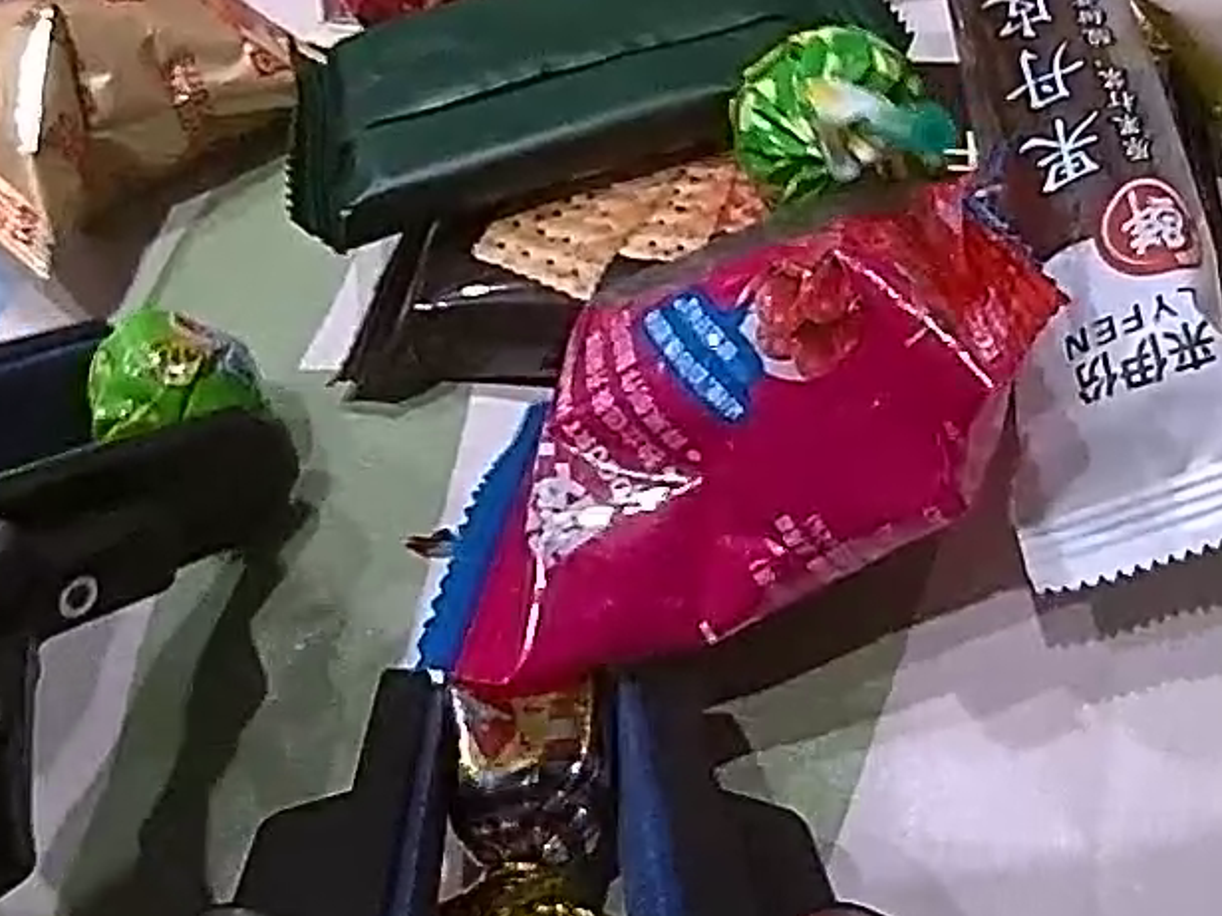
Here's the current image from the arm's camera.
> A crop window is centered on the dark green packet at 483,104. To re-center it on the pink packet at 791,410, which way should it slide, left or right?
right
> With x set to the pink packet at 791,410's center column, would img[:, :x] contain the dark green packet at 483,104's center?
yes
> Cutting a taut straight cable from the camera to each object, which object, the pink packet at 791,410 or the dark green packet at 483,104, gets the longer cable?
the dark green packet
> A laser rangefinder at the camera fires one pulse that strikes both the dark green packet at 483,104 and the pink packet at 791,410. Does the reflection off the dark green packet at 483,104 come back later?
yes
